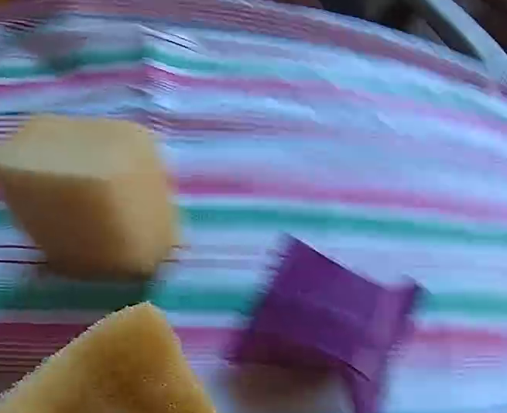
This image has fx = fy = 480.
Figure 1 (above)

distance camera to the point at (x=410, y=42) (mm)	400
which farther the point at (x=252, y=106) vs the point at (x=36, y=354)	point at (x=252, y=106)
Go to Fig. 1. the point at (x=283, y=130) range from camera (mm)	269
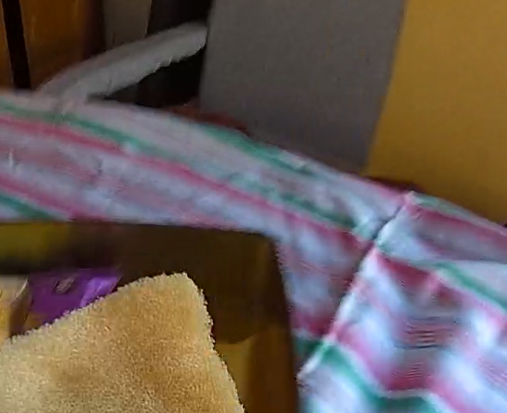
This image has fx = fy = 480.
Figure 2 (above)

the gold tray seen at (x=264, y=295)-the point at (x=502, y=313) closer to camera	gold tray seen at (x=264, y=295)
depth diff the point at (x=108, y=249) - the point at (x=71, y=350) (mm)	186
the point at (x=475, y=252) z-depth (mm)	401
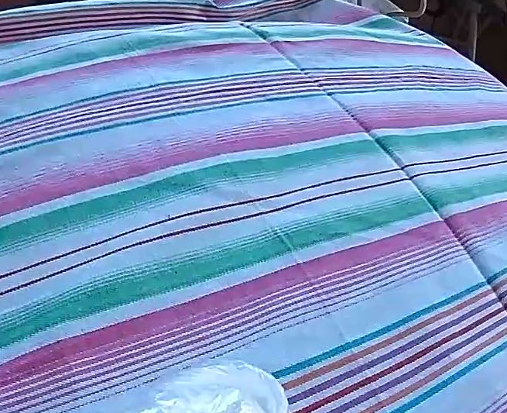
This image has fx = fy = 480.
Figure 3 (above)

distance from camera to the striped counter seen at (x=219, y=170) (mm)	225
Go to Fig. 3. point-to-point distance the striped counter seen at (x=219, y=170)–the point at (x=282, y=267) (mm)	59
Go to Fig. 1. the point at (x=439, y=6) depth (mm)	569
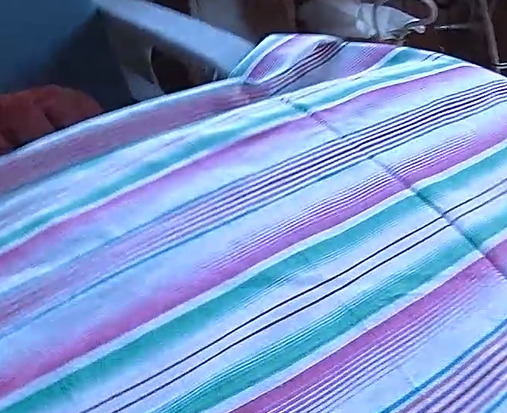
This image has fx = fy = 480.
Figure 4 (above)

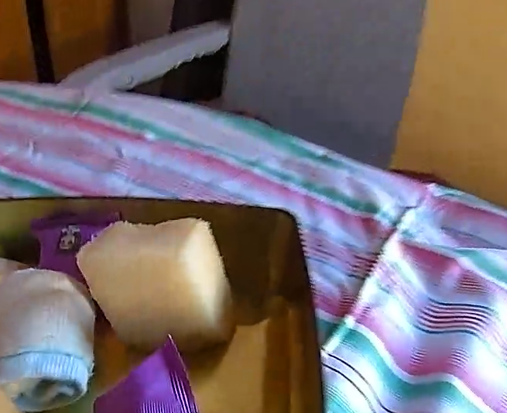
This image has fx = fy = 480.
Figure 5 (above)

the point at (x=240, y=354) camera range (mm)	244
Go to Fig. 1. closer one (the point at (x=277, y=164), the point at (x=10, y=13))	point at (x=277, y=164)
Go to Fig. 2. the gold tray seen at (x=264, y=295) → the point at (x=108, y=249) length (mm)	97
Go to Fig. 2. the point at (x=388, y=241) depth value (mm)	374
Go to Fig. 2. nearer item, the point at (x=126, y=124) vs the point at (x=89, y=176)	point at (x=89, y=176)
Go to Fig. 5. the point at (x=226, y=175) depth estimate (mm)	400
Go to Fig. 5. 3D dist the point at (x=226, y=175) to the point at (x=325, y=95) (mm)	569
